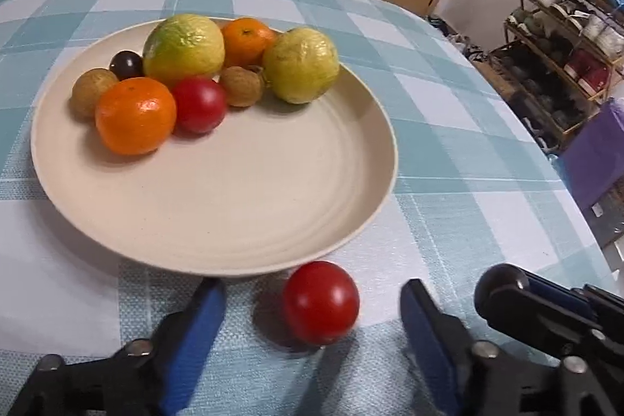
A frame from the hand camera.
1. On the image's horizontal axis, does the cream plate @ <283, 183> fall left or right of the orange @ <134, 116>?
(A) right
(B) left
A
2. To bring the orange @ <134, 116> to the red tomato @ <319, 297>, is the motion to the right or to the left in the image?
(A) left
(B) right
B
3. Would a robot that picked up the red tomato @ <319, 297> and carried it to the cream plate @ <283, 183> need to move it farther from the camera or closer to the camera?
(A) closer
(B) farther
B
4. Looking at the gripper camera image, is the red tomato @ <319, 297> narrower than 5.5 cm?
(A) No
(B) Yes
B
